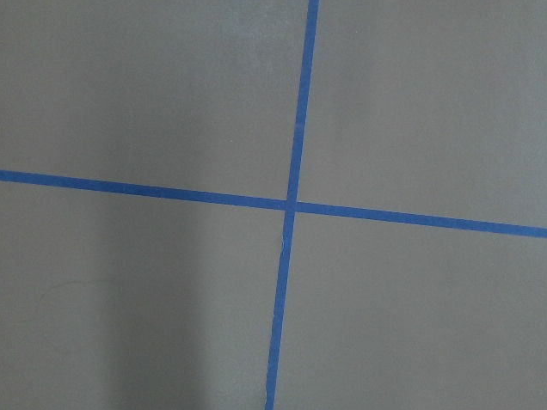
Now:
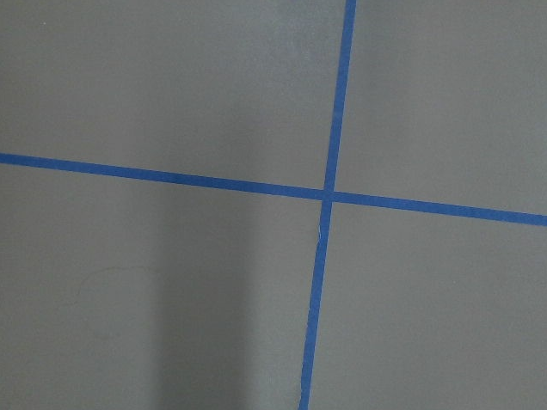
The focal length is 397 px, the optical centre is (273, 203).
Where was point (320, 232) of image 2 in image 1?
[283, 242]
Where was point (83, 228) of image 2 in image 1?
[41, 242]
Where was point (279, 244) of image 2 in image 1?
[243, 254]
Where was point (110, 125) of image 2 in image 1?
[66, 136]
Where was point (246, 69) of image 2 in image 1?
[208, 79]
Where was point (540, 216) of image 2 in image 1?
[487, 222]
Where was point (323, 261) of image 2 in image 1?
[287, 270]
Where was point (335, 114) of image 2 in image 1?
[297, 126]
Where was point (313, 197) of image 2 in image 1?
[276, 207]
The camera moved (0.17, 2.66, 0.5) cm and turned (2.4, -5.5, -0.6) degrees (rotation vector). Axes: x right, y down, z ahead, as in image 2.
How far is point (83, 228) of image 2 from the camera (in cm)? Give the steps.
In image 1: (41, 242)
Lens distortion: small
Corrected for the turn = (41, 242) rotated by (-2.4, 5.5, 0.6) degrees = (88, 254)
Shift in y = 254 - 228 = 26 px
Pixels from centre = 254 - 203 = 51 px
Depth = (focal length * move down - pixels from centre * move ahead) / shift = (397 * 2.66 - 51 * 0.5) / 26 = (1056.02 - 25.5) / 26 = 1030.52 / 26 = 39.6 cm
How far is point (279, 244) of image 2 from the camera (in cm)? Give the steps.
In image 1: (243, 254)
Lens distortion: small
Corrected for the turn = (243, 254) rotated by (-2.4, 5.5, 0.6) degrees = (280, 271)
Shift in y = 271 - 244 = 27 px
Pixels from centre = 271 - 203 = 68 px
Depth = (focal length * move down - pixels from centre * move ahead) / shift = (397 * 2.66 - 68 * 0.5) / 27 = (1056.02 - 34) / 27 = 1022.02 / 27 = 37.9 cm
